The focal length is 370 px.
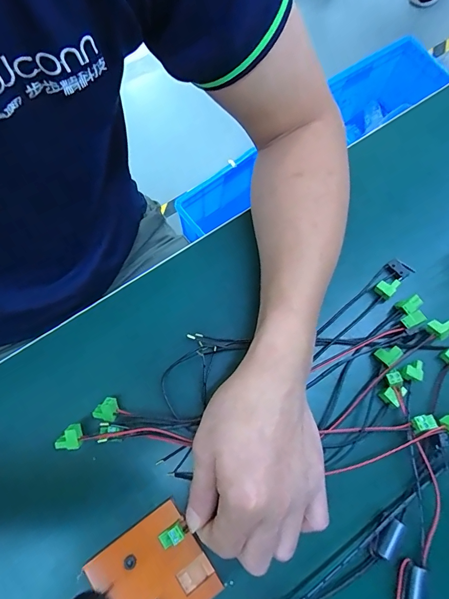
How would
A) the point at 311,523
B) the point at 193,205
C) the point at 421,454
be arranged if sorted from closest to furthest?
the point at 311,523 → the point at 421,454 → the point at 193,205

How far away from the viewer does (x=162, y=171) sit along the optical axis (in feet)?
3.401

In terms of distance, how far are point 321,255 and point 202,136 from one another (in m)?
0.826

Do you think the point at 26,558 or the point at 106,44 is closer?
the point at 106,44

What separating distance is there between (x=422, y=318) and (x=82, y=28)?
0.322 meters

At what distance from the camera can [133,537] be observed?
28.4 cm

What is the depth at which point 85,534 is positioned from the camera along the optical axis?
0.978 feet

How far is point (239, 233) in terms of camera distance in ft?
1.163

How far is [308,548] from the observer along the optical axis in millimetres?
299

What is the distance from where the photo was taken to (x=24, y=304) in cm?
40.6

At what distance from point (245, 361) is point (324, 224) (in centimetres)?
12.7

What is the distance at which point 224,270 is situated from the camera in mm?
361

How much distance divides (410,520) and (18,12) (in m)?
0.407

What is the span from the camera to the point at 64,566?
28.4cm

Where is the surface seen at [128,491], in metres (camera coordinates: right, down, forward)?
(-0.079, 0.158, 0.308)

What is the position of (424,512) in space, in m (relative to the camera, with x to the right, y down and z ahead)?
(0.157, 0.167, 0.293)

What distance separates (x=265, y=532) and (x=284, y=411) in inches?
3.13

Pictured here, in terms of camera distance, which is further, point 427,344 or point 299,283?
point 427,344

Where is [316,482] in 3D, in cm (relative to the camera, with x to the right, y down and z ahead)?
(6.6, 13.1, 26.7)

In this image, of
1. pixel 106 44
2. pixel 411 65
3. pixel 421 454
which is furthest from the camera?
pixel 411 65

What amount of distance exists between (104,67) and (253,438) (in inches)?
9.50

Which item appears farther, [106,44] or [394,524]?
[394,524]

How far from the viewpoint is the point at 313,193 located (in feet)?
0.983
